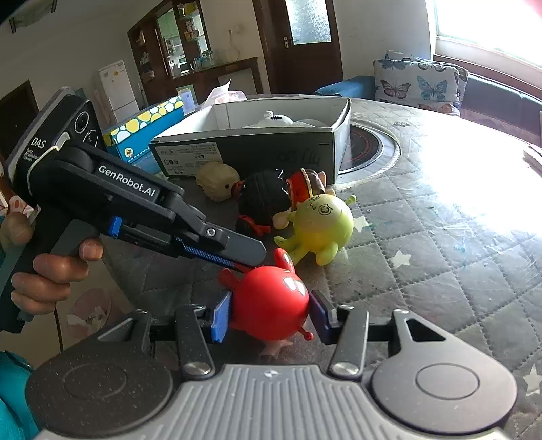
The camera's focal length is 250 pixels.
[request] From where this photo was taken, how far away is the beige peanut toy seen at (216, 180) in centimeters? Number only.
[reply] 27.9
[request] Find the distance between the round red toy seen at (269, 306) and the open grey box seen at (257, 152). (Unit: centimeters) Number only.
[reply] 22.0
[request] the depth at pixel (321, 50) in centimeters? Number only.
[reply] 189.1
